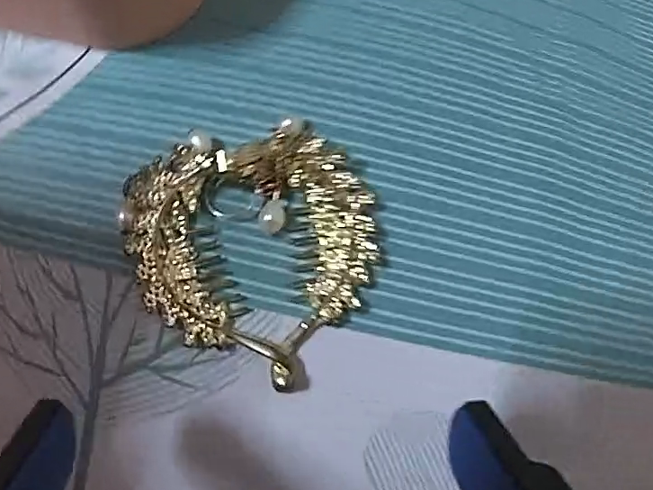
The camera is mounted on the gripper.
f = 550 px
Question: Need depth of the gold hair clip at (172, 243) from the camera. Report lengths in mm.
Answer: 159 mm.

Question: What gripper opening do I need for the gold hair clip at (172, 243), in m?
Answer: 0.074 m.

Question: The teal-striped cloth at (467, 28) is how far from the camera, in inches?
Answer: 7.1 in.

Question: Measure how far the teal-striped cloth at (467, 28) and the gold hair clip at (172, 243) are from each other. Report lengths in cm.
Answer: 13.1 cm.

